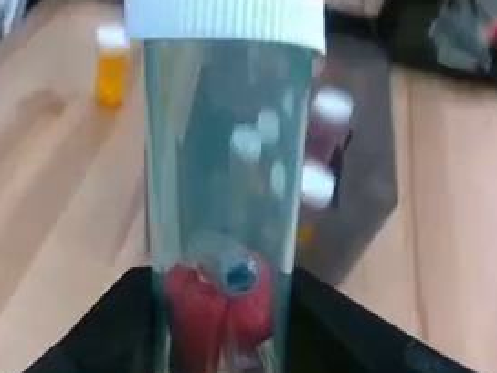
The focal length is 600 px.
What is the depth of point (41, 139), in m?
0.444
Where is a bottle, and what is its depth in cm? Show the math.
Pixel: (110, 33)
Edge pixels: (110, 106), (113, 24)
Size in pixels = sqrt((113 - 110)^2 + (106 - 24)^2) = 82 px
Real size: about 6.5 cm
Depth = focal length * real size / size in pixels = 600 * 6.5 / 82 = 47.6 cm
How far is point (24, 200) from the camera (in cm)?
39.4
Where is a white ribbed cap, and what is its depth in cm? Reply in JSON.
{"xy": [240, 10], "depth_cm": 7.7}
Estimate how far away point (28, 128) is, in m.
0.451
